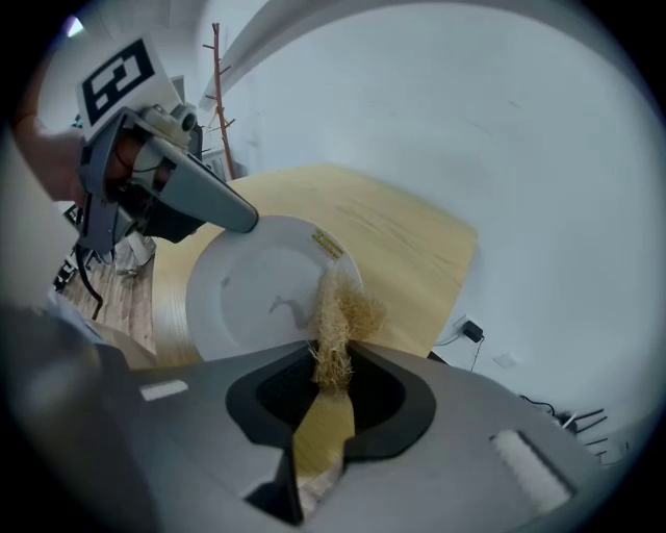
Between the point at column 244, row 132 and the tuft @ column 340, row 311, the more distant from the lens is the point at column 244, row 132.
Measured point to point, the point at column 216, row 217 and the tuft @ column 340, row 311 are 118mm apart.
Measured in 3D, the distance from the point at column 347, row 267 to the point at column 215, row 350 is 144mm.
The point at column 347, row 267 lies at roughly 135mm from the camera.
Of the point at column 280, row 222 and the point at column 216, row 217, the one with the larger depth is the point at column 280, row 222.
